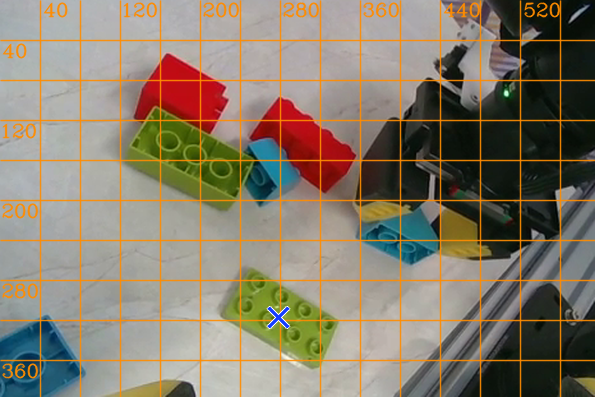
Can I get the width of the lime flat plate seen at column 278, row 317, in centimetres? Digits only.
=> 3.2
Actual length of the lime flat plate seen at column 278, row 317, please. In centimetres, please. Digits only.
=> 6.4
